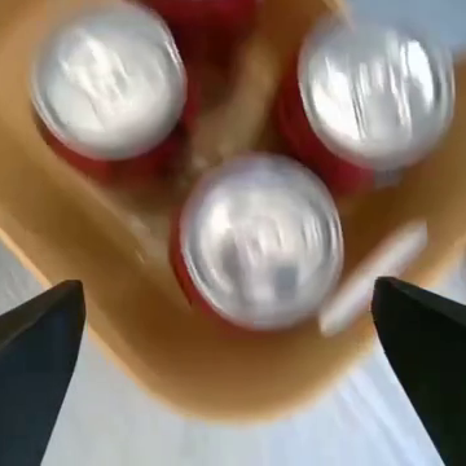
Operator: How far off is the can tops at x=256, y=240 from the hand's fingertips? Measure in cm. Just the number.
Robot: 4.7
